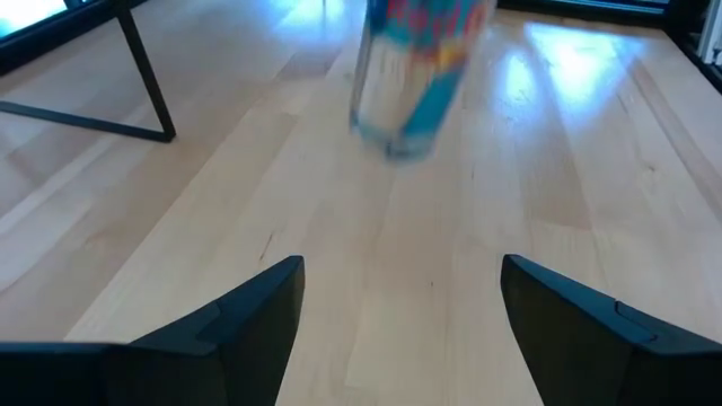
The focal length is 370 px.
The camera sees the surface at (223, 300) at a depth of 7.6 cm.
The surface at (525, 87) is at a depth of 38.5 cm.
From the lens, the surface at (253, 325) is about 7.2 cm away.
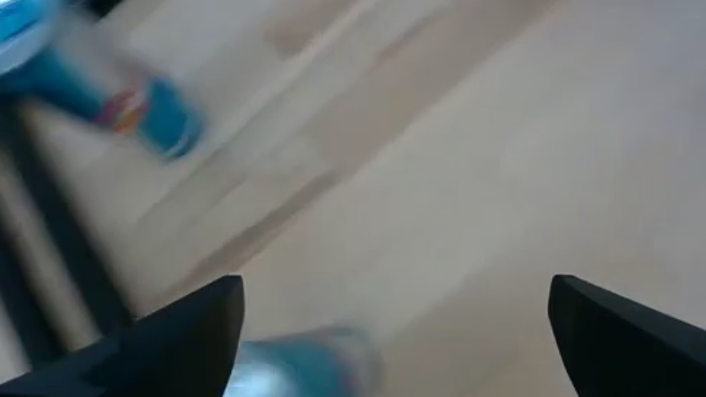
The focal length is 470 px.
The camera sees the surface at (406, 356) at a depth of 26.7 cm.
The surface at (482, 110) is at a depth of 28.7 cm.
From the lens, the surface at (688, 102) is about 26.1 cm away.
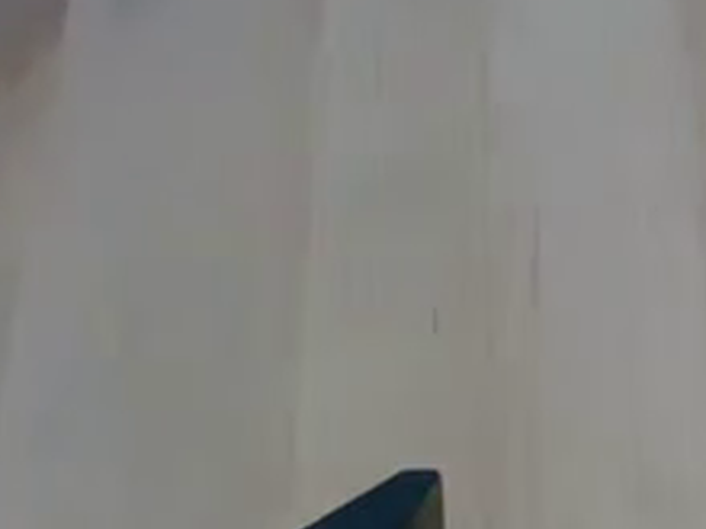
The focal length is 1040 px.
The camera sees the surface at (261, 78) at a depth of 29.2 cm.
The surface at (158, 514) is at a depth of 24.7 cm.
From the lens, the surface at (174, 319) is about 27.1 cm away.
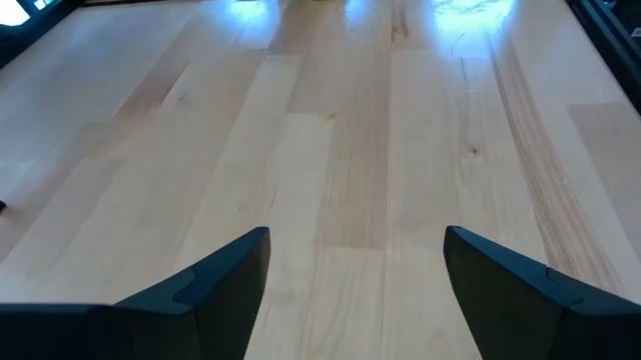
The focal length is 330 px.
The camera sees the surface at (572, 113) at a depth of 25.7 cm.
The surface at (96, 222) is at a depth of 25.4 cm.
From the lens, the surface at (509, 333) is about 7.3 cm away.
